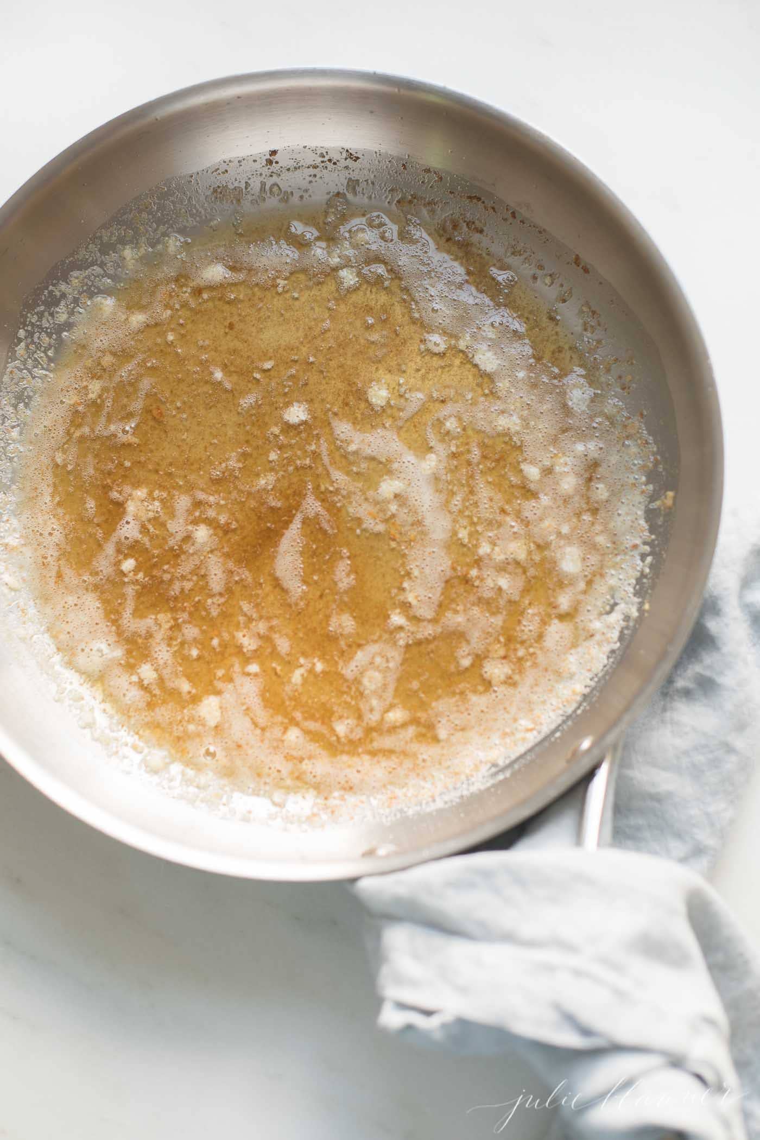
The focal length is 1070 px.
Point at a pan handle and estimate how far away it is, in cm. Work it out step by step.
Location: (598, 802)
Opposite edges: (588, 850), (616, 741)
Apparent span = sqrt((616 - 588)**2 + (850 - 741)**2) = 113 px
Real span ~ 4.0 cm
Depth = focal length * real span / apparent span = 1070 * 4.0 / 113 = 37.9 cm
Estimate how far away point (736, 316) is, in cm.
43.0
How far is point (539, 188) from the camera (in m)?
0.423
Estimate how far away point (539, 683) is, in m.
0.426
